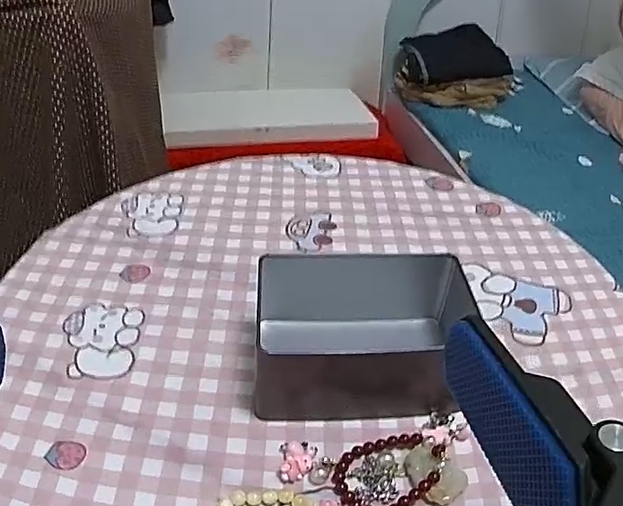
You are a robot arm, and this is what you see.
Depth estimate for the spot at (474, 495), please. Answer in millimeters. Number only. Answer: 310
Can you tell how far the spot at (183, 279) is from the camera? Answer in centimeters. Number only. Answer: 45.7
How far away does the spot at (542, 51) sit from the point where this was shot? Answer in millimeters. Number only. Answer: 1765
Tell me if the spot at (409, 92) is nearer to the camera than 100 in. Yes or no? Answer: yes
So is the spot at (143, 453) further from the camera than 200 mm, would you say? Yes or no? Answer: yes
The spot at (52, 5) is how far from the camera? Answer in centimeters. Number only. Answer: 75.4
